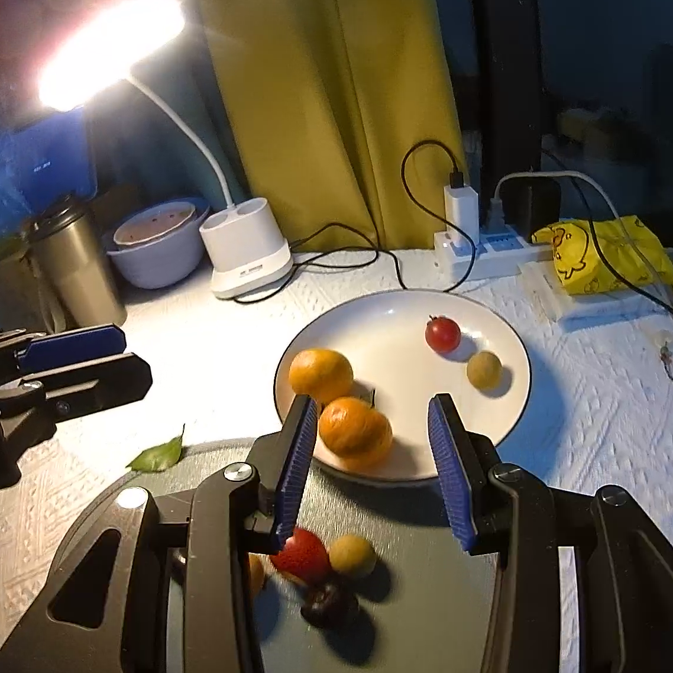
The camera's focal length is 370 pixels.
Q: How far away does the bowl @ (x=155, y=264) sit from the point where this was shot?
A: 38.2 centimeters
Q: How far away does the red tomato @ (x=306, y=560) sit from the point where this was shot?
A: 14.6 centimeters
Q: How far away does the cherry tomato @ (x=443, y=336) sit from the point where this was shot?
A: 27.0 centimeters
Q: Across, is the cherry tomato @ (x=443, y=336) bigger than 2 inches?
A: nope
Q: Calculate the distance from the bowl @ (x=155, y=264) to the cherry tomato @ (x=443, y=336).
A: 34.3 centimeters
